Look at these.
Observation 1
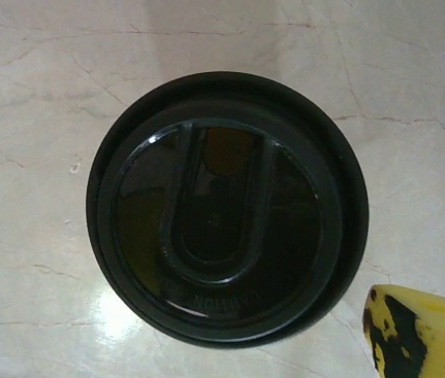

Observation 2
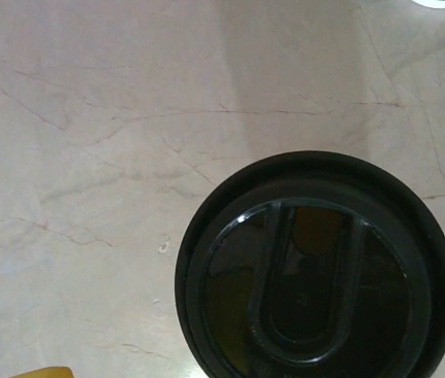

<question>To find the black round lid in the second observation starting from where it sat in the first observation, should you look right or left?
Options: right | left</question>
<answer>right</answer>
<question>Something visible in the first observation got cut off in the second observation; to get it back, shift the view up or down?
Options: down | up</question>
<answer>down</answer>
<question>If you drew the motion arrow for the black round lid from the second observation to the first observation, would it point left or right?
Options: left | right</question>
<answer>left</answer>
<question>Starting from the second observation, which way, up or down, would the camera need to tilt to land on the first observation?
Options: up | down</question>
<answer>down</answer>
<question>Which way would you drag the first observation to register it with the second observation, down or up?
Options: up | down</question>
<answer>down</answer>
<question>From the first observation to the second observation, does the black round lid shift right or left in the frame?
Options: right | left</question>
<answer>right</answer>
